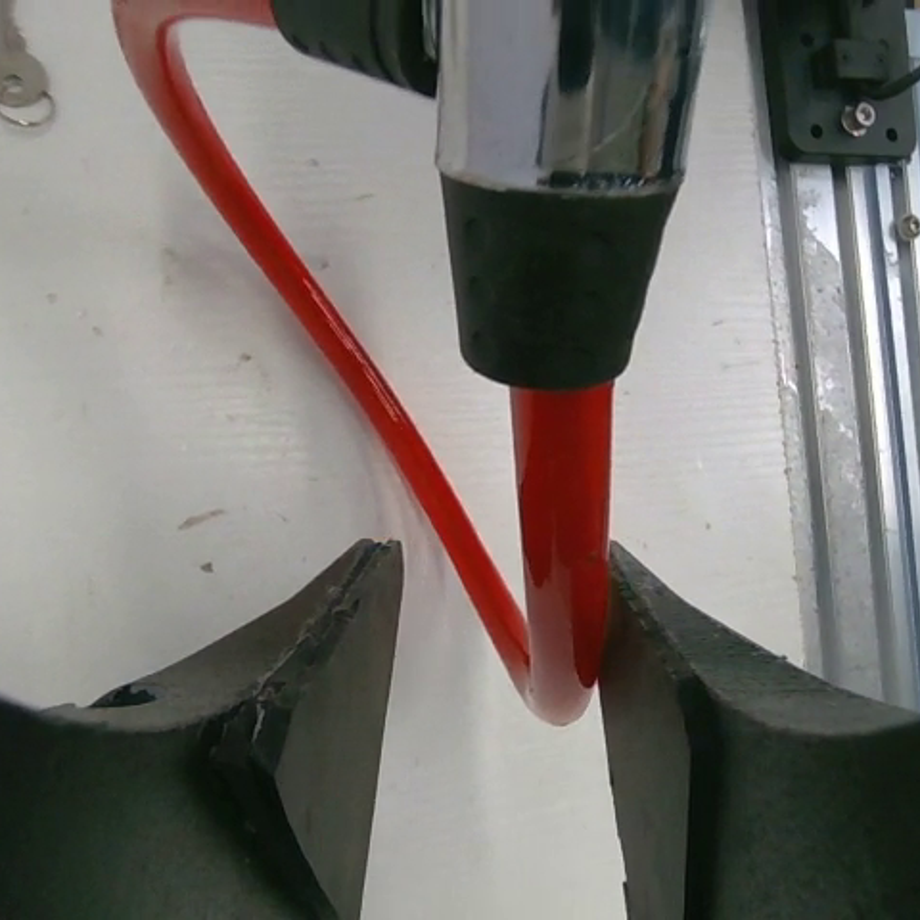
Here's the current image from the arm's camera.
Query: Looking at this frame, how far are the fingertips from the key, in mm?
Result: 232 mm
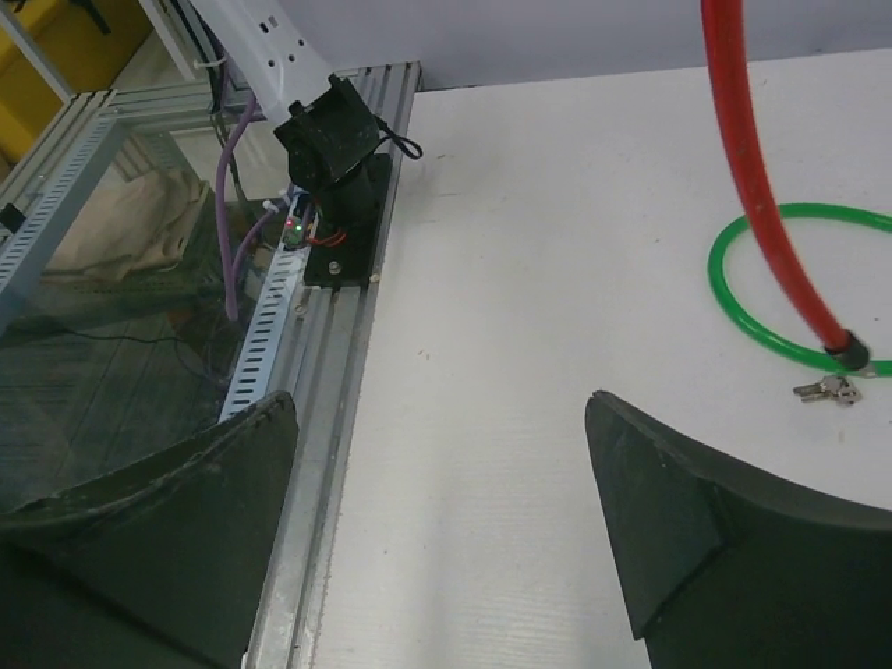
Query: Looking at this frame, how far are the fingertips from the small silver key, in mm?
Result: 398 mm
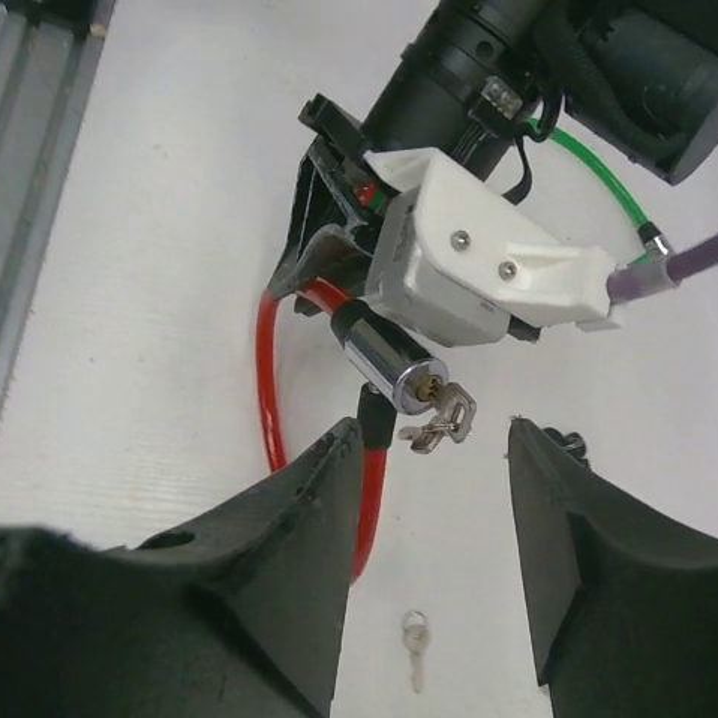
Query: Looking at this frame, how far are the fingertips from the silver key at pixel (415, 628), in mm?
Result: 319 mm
